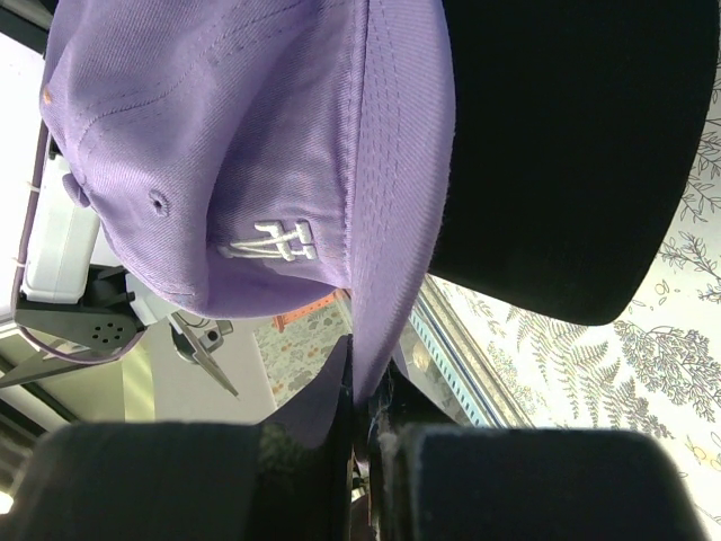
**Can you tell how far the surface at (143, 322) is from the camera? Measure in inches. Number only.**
21.6

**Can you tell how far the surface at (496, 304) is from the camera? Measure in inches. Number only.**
16.0

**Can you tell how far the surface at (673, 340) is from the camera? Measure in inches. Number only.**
9.4

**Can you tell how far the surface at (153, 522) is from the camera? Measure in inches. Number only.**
1.2

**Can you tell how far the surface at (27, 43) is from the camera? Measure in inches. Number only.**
13.3

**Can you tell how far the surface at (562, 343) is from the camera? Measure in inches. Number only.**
13.1

